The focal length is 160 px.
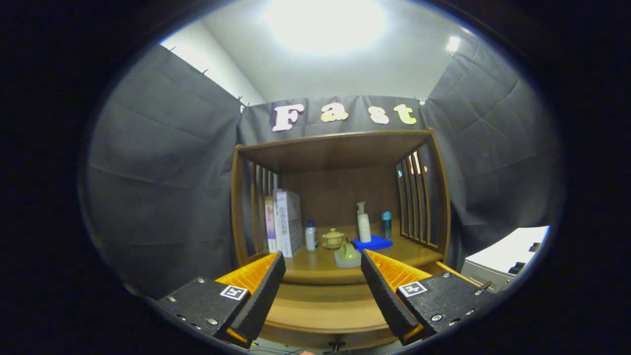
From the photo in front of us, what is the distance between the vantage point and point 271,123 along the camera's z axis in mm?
1321

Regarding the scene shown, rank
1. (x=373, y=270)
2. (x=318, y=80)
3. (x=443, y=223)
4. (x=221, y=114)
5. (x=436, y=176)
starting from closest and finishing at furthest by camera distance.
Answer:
(x=373, y=270) → (x=443, y=223) → (x=436, y=176) → (x=221, y=114) → (x=318, y=80)

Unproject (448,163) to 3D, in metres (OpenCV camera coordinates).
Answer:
(0.980, -0.179, 0.927)

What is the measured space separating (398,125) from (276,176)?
117.6 centimetres

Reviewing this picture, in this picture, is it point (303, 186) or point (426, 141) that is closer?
point (426, 141)

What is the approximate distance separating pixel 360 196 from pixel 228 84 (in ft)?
6.571

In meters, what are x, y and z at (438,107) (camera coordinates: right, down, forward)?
(1.076, -0.795, 1.003)

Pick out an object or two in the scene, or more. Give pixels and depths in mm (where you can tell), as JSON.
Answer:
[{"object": "teal bottle", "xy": [387, 224], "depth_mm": 558}, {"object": "blue cloth", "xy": [371, 243], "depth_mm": 516}, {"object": "small dark knob", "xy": [336, 345]}, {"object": "lidded cup", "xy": [333, 239], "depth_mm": 542}, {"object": "small white bottle", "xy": [310, 236], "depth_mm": 543}, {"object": "countertop stand upright boxes", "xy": [288, 221], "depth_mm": 494}]

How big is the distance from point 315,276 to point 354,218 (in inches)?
15.28

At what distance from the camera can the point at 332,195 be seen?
70.1 cm

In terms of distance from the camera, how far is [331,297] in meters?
0.352

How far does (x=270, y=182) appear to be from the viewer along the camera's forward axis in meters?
0.627

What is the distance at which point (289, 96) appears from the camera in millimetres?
2299

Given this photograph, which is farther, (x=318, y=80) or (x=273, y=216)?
(x=318, y=80)

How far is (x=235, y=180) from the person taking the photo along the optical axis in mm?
378

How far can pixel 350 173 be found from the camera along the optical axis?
709 millimetres

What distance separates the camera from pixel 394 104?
131.7 centimetres

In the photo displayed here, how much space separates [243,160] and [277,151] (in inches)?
4.09
